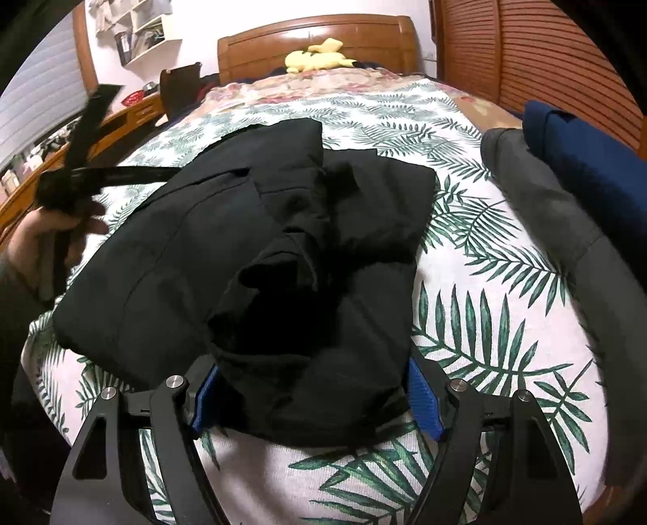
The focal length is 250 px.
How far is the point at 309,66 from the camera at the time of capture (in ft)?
3.90

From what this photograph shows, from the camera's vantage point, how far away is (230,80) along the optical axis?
4.621 feet

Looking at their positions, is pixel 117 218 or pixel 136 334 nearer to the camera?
pixel 136 334

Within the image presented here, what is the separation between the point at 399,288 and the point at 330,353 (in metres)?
0.05

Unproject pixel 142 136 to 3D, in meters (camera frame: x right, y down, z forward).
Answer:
(-1.261, -0.953, 1.275)

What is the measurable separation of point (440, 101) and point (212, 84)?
1681 mm

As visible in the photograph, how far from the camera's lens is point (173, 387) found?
0.07 meters

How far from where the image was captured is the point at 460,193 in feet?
0.78

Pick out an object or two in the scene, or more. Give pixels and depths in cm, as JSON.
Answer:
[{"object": "black garment", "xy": [282, 242], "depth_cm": 10.5}, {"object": "leaf-print sheet", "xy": [485, 315], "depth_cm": 12.9}]

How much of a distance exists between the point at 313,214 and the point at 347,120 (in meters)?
0.46

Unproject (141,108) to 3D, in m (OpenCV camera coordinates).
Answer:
(-1.255, -1.144, 1.162)

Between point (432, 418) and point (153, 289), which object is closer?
point (432, 418)

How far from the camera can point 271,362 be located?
84 mm

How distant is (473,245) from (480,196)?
0.314 ft

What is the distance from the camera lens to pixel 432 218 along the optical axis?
0.21m

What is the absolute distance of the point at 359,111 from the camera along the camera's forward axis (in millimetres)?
513

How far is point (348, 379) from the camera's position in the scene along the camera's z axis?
0.288 ft

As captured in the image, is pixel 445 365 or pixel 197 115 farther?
pixel 197 115
